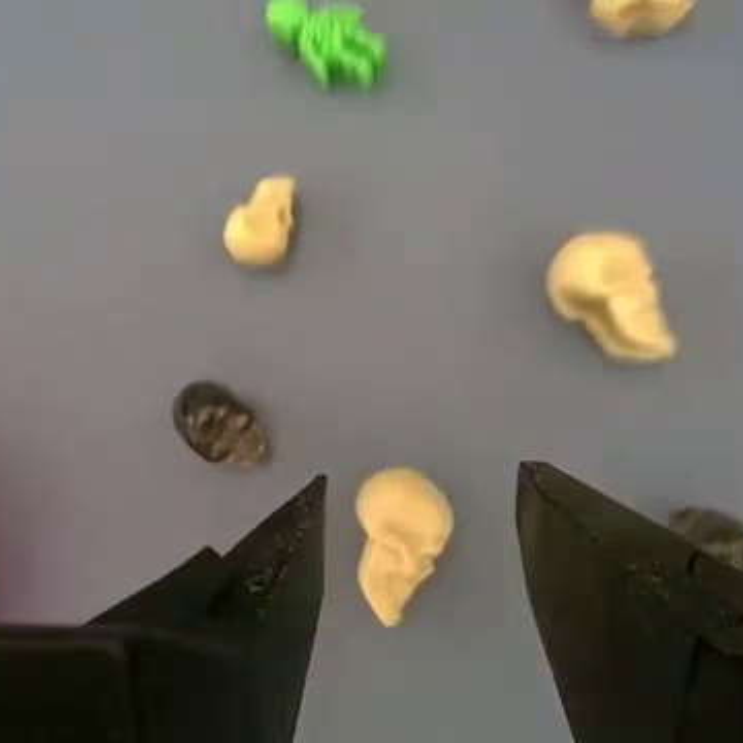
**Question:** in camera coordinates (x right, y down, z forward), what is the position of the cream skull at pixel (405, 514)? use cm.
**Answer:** (1.3, 3.0, 14.5)

